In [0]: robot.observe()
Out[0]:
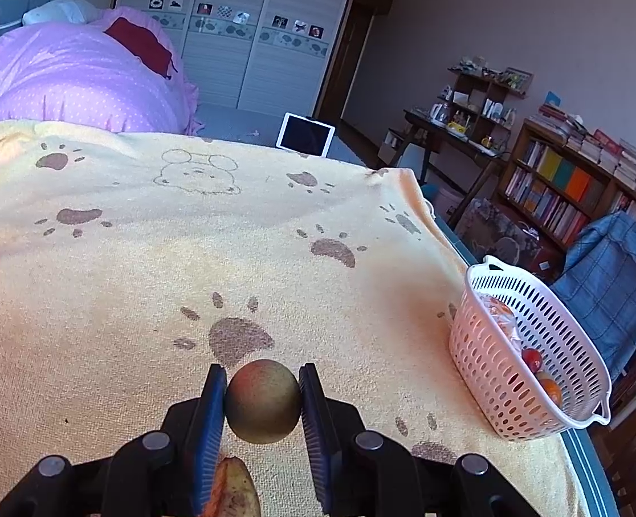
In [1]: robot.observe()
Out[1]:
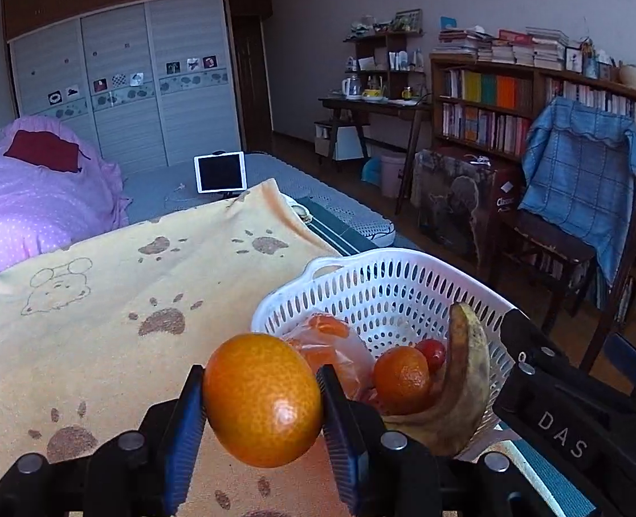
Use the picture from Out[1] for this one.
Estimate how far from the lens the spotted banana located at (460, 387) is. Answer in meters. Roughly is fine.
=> Close to 0.18 meters.
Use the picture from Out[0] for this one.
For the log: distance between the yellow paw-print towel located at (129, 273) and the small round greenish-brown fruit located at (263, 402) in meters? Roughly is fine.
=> The distance is about 0.17 meters.
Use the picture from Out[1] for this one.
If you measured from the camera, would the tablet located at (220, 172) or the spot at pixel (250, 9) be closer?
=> That would be the tablet located at (220, 172).
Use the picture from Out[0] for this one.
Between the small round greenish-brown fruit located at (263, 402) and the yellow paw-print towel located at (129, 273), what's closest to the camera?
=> That would be the small round greenish-brown fruit.
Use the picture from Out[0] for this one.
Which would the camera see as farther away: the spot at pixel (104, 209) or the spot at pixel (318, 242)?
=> It would be the spot at pixel (318, 242).
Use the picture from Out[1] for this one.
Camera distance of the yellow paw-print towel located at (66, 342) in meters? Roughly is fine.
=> Roughly 0.27 meters.
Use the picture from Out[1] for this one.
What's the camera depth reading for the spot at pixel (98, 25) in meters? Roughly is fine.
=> The depth is 2.47 meters.
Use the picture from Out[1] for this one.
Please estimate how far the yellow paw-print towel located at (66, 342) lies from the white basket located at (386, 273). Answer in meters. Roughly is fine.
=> Approximately 0.31 meters.
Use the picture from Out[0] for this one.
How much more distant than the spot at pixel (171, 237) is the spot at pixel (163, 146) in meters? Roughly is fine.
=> It's 0.14 meters deeper.
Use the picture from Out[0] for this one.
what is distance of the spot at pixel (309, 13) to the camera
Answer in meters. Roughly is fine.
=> It's roughly 3.06 meters from the lens.
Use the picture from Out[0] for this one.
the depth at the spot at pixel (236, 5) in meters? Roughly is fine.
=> Maybe 2.85 meters.
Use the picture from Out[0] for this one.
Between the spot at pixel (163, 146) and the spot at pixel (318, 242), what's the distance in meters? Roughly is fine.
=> roughly 0.25 meters
